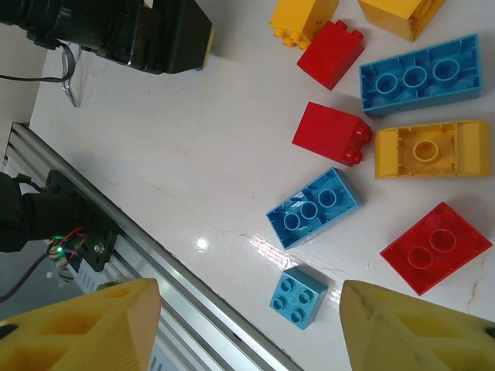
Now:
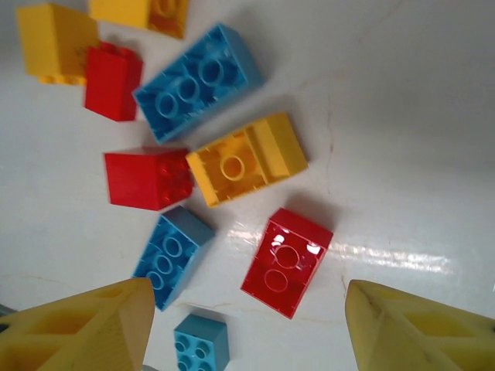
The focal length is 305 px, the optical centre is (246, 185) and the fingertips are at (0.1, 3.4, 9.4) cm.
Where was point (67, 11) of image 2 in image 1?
out of view
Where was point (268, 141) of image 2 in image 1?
[472, 141]
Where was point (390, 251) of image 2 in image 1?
out of view
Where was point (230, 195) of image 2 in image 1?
[412, 172]
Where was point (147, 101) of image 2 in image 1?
[366, 76]
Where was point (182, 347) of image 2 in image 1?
[286, 287]
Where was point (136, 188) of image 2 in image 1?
[326, 137]
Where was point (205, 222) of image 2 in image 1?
[357, 192]
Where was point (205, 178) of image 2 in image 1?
[394, 151]
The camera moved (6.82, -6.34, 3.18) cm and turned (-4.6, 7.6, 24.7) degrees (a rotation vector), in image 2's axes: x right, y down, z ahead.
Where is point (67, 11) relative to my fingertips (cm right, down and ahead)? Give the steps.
In image 1: out of view, so can't triangulate
Estimated depth ≈ 17.6 cm
Right of the camera ≈ -10.4 cm
Down from the camera ≈ -10.2 cm
Offset = (right, down, depth) - fingertips = (-10.4, -10.2, 17.6) - (0.1, 3.4, 9.4) = (-10.5, -13.6, 8.2) cm
Between the fingers? no
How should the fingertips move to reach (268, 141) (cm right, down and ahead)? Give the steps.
In image 1: (472, 141)
Lens distortion: small
With the camera's turn undone = (472, 141) rotated by (4.6, -7.6, -24.7) degrees = (380, 43)
Disparity in x = 380 - 268 = 112 px
Pixels from centre = 380 - 246 = 134 px
Depth = (focal length * move right - pixels from centre * move ahead) / disparity = (305 * 6.82 - 134 * 3.18) / 112 = (2080.1 - 426.12) / 112 = 1653.98 / 112 = 14.8 cm
Right of the camera = (x - centre x) * depth / focal length = (268 - 246) * 14.8 / 305 = 1.1 cm
Down from the camera = (y - centre y) * depth / focal length = (141 - 185) * 14.8 / 305 = -2.1 cm
Offset = (right, down, depth) - fingertips = (1.1, -2.1, 14.8) - (0.1, 3.4, 9.4) = (1.0, -5.5, 5.4) cm
Between the fingers? no
